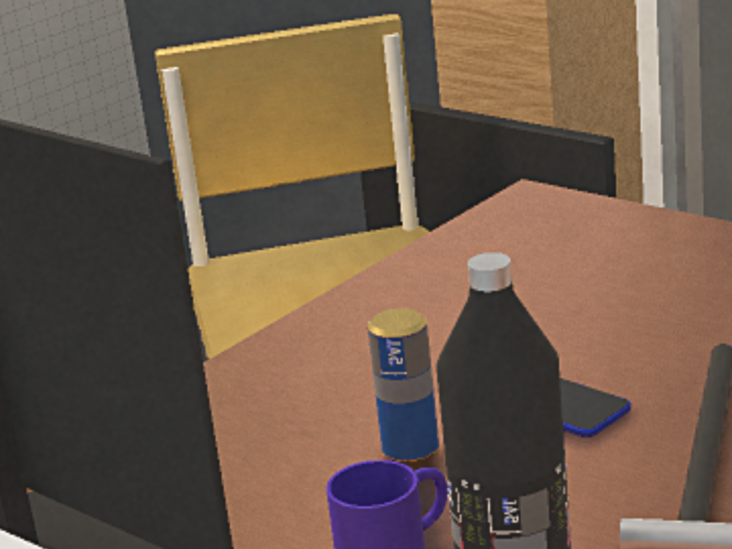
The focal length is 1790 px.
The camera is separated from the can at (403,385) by 1.6 meters.
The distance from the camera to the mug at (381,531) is 1.4 meters.
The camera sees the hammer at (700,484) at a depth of 1.5 meters.
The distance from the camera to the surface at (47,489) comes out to 1.4 meters.
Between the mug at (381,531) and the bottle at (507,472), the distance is 0.2 meters.
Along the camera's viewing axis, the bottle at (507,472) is 1.3 meters out.
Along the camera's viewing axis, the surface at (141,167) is 1.2 meters out.
